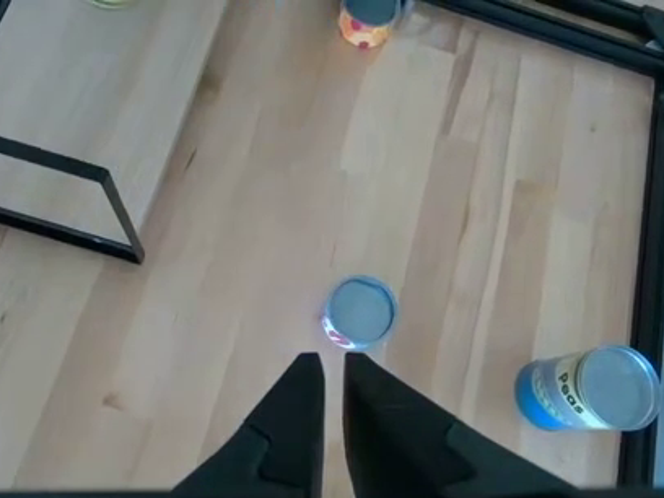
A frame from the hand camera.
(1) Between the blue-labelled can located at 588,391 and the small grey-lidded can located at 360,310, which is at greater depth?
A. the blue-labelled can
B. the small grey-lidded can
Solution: B
